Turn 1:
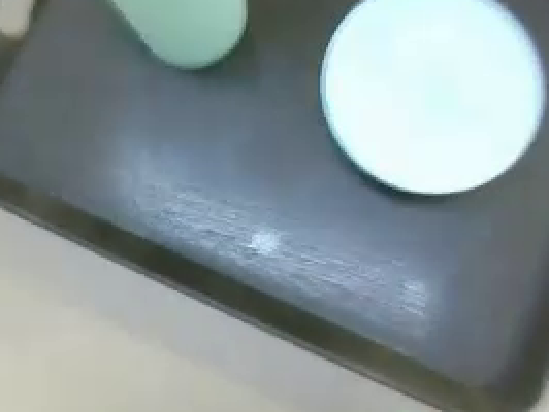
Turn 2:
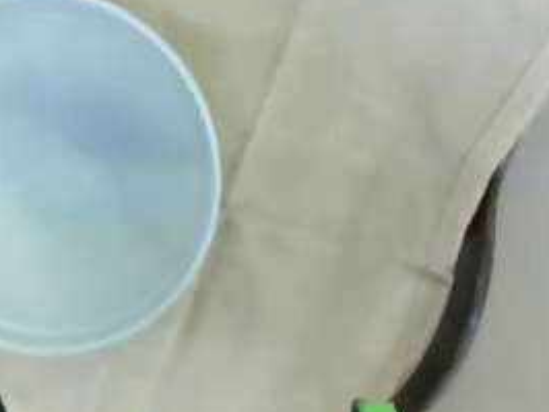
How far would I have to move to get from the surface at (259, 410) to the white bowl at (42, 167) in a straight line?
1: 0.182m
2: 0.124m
2
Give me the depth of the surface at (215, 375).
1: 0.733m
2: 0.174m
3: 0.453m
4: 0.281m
4
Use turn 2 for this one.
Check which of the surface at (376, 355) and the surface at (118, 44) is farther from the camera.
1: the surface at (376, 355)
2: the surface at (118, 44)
1
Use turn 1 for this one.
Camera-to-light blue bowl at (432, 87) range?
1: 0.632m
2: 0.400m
2
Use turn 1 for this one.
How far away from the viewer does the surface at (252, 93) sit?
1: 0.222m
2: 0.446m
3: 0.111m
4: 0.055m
2
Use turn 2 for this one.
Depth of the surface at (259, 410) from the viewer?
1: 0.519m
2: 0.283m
2
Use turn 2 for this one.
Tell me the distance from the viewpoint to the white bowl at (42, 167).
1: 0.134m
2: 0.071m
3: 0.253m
3
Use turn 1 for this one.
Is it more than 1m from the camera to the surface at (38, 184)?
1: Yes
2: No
2
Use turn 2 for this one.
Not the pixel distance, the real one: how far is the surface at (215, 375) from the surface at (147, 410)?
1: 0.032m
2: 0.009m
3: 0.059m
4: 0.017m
1
